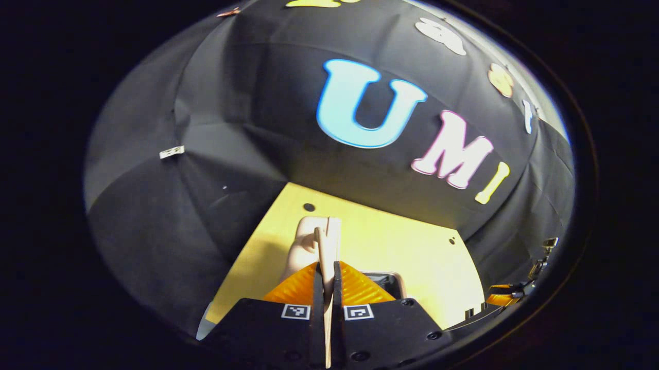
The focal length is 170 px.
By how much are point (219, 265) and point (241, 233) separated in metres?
0.25

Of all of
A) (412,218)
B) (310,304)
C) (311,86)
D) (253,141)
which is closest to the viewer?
(310,304)

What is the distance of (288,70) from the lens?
36.7cm

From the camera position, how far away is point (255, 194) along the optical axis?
72.8 centimetres

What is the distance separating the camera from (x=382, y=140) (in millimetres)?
521

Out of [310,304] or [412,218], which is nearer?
[310,304]

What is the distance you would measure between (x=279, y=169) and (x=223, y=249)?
542mm

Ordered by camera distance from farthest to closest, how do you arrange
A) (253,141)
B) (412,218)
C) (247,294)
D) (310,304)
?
(412,218), (253,141), (247,294), (310,304)

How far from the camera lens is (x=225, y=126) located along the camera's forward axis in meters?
0.47

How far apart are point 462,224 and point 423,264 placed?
50.8 centimetres

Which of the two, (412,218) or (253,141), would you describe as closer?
(253,141)

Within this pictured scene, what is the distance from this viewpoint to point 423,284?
48.1 cm

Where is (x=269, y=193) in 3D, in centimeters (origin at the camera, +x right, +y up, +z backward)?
(-31.3, -2.8, -77.7)

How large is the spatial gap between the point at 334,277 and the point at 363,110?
1.656 feet

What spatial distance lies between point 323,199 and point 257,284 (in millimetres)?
516

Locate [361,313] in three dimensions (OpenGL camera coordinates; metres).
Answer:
(0.015, -0.072, -0.061)

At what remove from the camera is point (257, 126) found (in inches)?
20.31

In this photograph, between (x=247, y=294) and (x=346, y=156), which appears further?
(x=346, y=156)

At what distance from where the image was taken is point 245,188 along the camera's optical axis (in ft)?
2.20

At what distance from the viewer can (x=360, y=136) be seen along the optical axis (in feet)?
1.71

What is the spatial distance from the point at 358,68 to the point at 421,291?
893 millimetres

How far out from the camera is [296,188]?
2.576 ft

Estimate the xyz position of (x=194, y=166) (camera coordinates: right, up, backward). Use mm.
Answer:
(-500, 89, -441)
